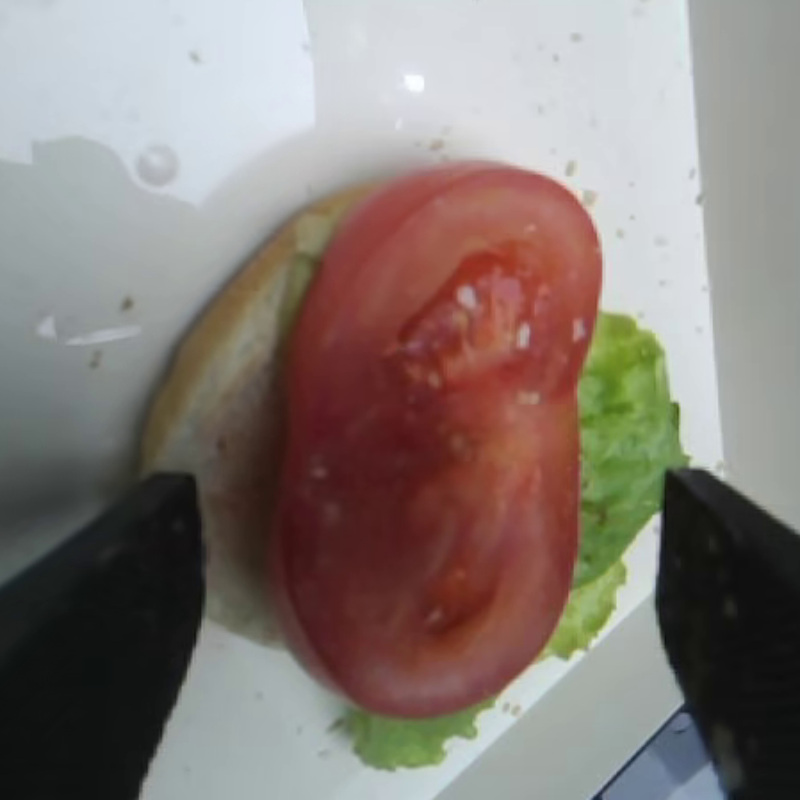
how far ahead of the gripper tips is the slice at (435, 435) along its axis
2.1 centimetres.
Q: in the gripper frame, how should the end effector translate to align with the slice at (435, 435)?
Right by 0.1 centimetres, up by 0.4 centimetres.
